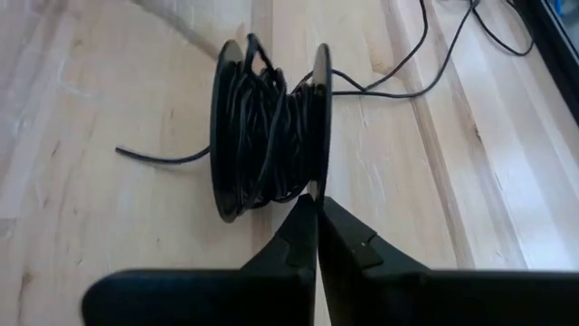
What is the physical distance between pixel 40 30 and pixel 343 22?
182 mm

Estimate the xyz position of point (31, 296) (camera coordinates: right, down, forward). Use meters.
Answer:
(-0.087, 0.046, 0.098)

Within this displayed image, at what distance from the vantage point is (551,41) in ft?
0.996

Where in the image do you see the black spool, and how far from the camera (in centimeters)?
(270,127), 10.2 centimeters

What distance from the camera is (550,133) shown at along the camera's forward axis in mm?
253

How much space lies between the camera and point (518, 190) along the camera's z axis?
20.9 centimetres

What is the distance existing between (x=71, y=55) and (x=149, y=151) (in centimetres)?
6.1

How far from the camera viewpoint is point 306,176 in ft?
0.344

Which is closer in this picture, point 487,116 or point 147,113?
point 147,113

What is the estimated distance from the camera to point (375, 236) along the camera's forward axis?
0.072 m

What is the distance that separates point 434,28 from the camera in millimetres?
257

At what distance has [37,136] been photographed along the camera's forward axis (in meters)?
0.118

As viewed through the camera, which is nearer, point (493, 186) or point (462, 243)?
point (462, 243)

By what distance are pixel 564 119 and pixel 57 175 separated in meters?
0.385

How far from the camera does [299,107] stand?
0.349 ft

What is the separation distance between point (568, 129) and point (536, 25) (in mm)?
130

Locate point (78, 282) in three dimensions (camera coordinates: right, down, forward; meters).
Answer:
(-0.076, 0.044, 0.104)

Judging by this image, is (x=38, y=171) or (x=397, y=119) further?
(x=397, y=119)
